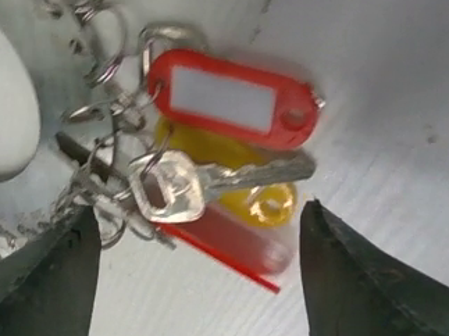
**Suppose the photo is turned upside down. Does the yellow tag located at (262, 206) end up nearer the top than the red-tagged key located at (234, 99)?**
Yes

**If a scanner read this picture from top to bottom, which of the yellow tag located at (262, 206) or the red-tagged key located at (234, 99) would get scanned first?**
The red-tagged key

